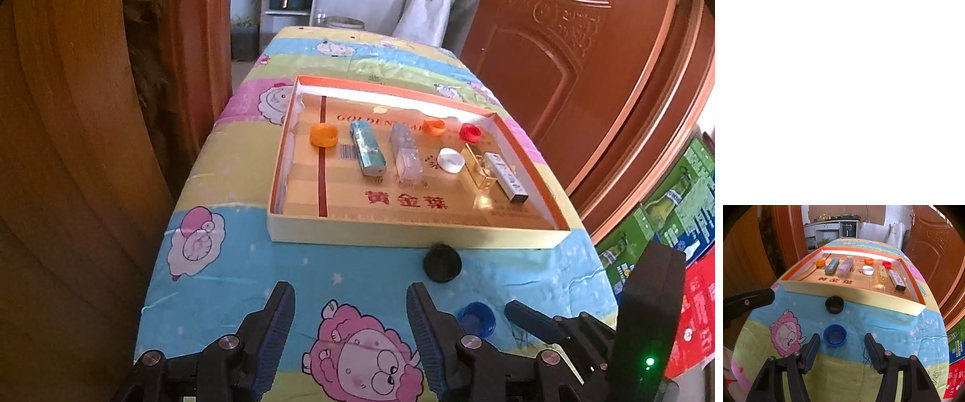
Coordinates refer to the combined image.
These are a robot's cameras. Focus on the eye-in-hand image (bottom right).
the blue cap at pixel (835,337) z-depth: 4.9 in
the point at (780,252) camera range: 8.8 in
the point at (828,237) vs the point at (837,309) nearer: the point at (837,309)
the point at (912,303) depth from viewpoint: 4.8 in
